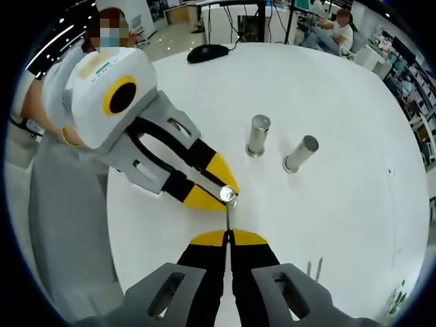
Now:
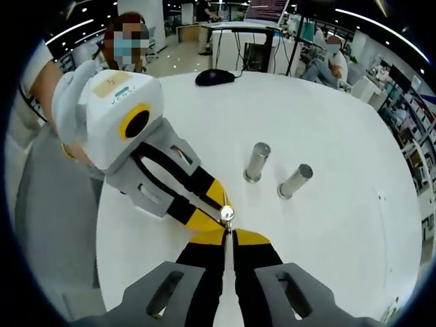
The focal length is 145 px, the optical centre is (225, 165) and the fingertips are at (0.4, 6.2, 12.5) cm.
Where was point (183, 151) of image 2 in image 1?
[182, 124]
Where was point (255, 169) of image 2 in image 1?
[256, 143]
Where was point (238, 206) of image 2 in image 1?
[241, 181]
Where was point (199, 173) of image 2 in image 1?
[198, 146]
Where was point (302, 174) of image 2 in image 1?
[307, 147]
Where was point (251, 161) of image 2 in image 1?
[251, 135]
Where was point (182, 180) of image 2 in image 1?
[181, 155]
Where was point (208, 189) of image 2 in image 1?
[208, 164]
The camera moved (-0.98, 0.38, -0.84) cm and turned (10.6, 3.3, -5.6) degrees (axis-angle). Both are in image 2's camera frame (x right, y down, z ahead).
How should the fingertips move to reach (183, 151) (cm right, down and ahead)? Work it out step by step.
Match in image 1: (182, 124)
Lens distortion: too large to triangulate
Estimated depth ≈ 14.0 cm
Right of the camera ≈ -4.2 cm
Down from the camera ≈ -1.4 cm
Offset = (right, down, depth) − fingertips = (-4.2, -1.4, 14.0) − (0.4, 6.2, 12.5) = (-4.6, -7.6, 1.5) cm
If I closed now, would that point be between the fingertips? no
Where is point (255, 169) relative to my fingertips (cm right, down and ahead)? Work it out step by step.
Match in image 1: (256, 143)
Lens distortion: small
With the camera's turn undone = (256, 143) rotated by (-10.6, -3.3, 5.6) degrees = (248, 173)
Shift in x = 248 − 255 = -7 px, too small to triangulate
Estimated depth ≈ 18.1 cm
Right of the camera = (x − centre x) × depth / focal length = (255 − 225) × 18.1 / 145 = 3.7 cm
Down from the camera = (y − centre y) × depth / focal length = (169 − 165) × 18.1 / 145 = 0.5 cm
Offset = (right, down, depth) − fingertips = (3.7, 0.5, 18.1) − (0.4, 6.2, 12.5) = (3.3, -5.7, 5.6) cm
If I closed now, would that point be between the fingertips? no
